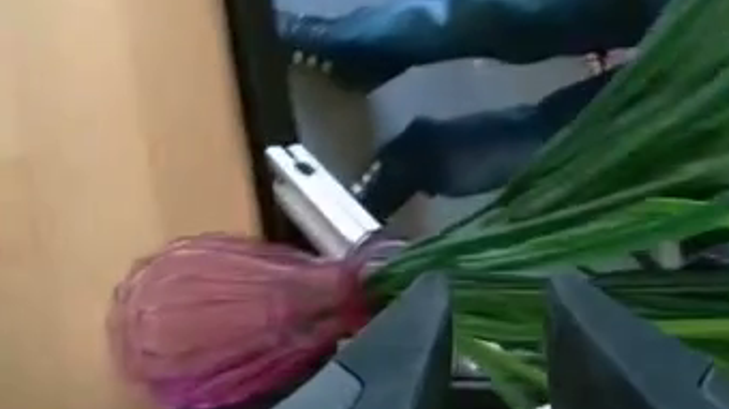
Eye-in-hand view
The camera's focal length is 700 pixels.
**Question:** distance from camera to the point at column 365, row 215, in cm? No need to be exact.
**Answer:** The depth is 32 centimeters.

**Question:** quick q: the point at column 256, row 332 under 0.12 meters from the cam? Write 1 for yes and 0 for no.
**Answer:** 0

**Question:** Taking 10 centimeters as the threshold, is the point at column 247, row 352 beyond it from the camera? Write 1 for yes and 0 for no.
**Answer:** 1

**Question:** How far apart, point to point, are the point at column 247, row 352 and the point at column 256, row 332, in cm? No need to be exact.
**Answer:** ~1 centimeter

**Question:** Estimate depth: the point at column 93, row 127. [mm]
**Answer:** Somewhere near 304 millimeters.

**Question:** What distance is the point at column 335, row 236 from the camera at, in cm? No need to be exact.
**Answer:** Approximately 31 centimeters.

